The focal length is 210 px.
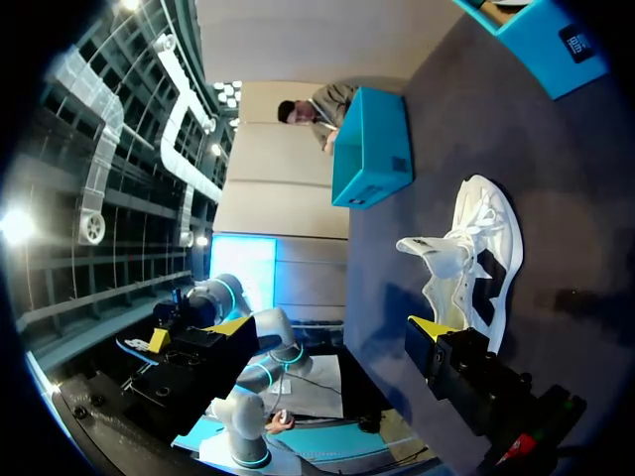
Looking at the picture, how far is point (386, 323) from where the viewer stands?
1.958ft

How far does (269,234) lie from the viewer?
204.8cm

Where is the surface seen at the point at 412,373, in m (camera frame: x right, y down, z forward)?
(0.200, 0.321, 0.418)

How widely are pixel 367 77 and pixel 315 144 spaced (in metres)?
1.278

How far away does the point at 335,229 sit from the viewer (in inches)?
87.31

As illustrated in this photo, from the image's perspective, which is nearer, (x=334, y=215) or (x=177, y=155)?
(x=334, y=215)

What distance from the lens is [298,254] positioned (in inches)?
81.56

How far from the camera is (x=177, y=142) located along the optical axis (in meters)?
3.722

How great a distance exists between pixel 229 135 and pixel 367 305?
6.511m

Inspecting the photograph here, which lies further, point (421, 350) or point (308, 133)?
point (308, 133)

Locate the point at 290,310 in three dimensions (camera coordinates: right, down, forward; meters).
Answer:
(-0.427, 0.692, 2.053)

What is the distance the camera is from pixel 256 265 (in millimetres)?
1863

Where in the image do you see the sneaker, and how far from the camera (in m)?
(476,257), 0.209 m

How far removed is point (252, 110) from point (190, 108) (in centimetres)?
334.5

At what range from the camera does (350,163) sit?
849 millimetres

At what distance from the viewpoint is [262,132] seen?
2.237 metres

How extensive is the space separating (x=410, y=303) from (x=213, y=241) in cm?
184.1

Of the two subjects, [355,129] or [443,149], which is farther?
[355,129]
